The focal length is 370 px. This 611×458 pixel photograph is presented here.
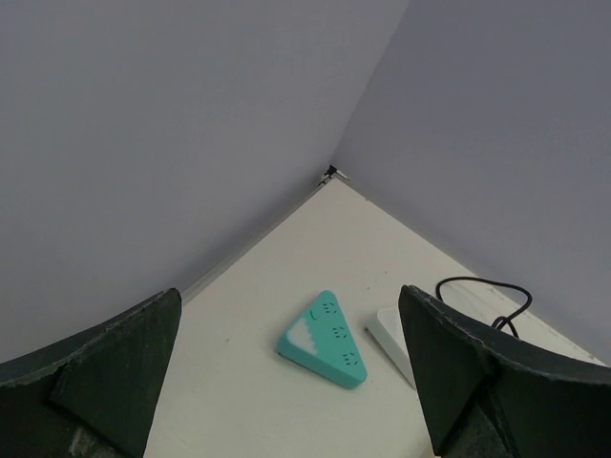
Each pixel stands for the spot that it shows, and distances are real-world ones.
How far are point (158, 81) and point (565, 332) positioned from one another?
2.868 feet

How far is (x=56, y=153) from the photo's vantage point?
257mm

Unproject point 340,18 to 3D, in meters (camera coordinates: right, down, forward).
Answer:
(0.037, -0.276, 0.478)

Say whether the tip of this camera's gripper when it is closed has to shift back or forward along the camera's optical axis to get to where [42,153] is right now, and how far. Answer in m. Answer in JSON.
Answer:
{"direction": "forward", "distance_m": 0.100}

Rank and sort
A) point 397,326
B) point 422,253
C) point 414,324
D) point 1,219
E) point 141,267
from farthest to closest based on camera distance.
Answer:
point 422,253, point 397,326, point 141,267, point 1,219, point 414,324

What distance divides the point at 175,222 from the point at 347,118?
0.476 meters

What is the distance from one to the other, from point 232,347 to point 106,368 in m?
0.450

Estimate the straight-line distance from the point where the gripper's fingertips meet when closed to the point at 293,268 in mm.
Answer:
499

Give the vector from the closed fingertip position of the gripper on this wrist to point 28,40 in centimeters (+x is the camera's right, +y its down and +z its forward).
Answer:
(-14.7, -12.9, 5.4)

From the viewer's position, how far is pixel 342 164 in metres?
0.885

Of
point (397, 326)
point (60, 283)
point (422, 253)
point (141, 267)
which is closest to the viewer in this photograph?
point (60, 283)

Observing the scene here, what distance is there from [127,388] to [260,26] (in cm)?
34.9

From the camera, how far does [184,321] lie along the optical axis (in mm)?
522

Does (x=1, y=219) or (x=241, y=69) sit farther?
(x=241, y=69)

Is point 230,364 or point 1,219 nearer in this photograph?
point 1,219

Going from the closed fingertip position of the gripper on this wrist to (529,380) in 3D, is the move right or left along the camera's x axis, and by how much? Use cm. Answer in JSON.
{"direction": "right", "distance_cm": 4.7}

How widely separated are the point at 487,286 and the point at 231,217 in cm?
55.3

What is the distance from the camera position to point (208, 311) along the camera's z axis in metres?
0.544

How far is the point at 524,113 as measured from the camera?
2.069 ft

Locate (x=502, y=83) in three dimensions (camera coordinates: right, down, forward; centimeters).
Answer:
(32.4, -25.2, 62.5)

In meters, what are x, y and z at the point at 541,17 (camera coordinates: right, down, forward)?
(0.349, -0.325, 0.557)

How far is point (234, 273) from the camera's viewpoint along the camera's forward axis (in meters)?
0.601

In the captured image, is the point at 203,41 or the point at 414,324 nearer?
the point at 414,324

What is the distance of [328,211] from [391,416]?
402mm

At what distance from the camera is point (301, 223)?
28.52 inches

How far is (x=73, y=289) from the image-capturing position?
36.7 centimetres

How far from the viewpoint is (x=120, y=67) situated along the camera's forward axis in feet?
0.845
